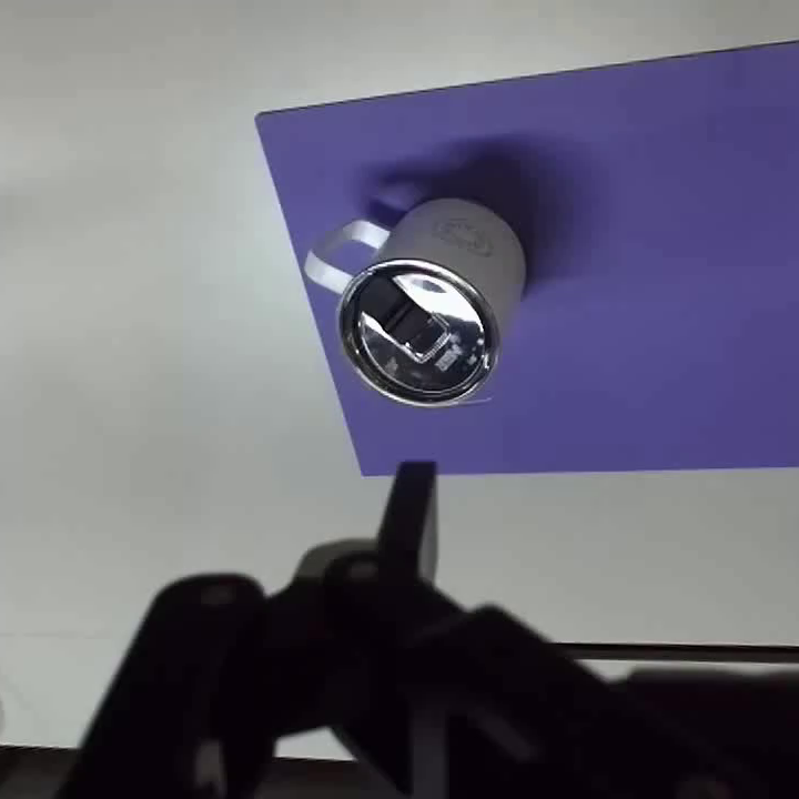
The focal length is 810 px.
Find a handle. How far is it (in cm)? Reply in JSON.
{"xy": [362, 231], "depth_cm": 47.1}
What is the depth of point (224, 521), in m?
0.662
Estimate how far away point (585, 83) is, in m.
0.436
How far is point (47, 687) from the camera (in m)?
0.831
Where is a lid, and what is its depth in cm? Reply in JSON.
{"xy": [416, 325], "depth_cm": 41.8}
